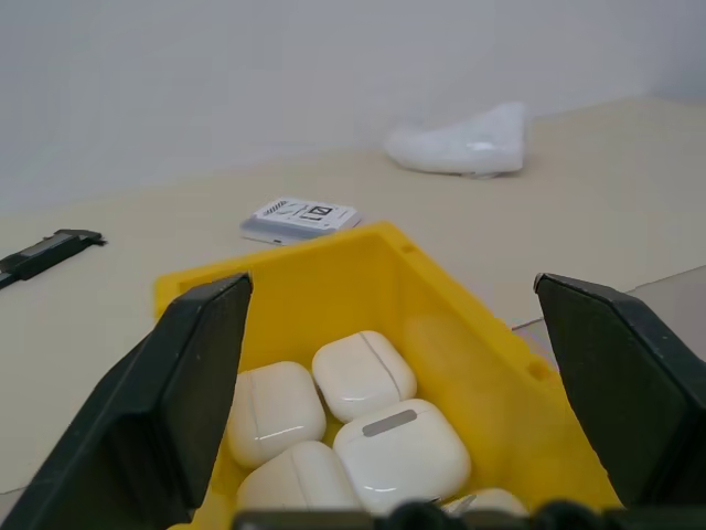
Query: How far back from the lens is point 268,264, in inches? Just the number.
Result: 8.7
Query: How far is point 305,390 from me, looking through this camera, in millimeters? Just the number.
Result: 206
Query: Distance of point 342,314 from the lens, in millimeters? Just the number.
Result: 236
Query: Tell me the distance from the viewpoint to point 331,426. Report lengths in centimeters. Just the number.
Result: 20.4
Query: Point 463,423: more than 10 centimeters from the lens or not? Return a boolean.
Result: true
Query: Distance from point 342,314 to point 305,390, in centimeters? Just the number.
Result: 4.8
